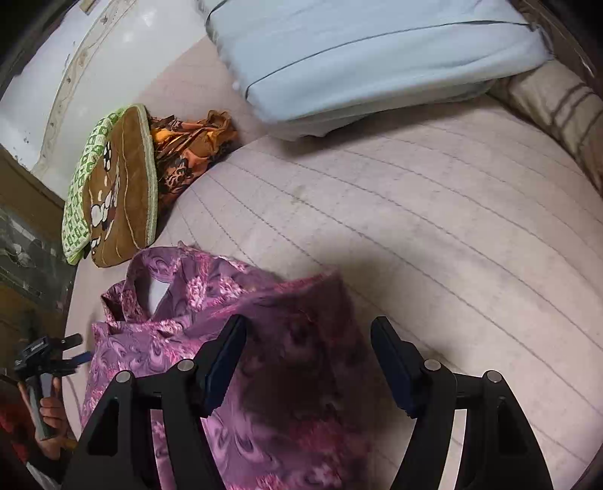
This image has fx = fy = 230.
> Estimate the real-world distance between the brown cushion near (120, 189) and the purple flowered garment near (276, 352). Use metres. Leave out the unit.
0.400
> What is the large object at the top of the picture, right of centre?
It is a light blue, padded fabric item that looks like a pillow or folded bedding.
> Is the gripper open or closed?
It is open.
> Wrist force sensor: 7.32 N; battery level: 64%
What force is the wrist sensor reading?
7.32 N
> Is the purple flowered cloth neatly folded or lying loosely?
It is lying loosely and crumpled.
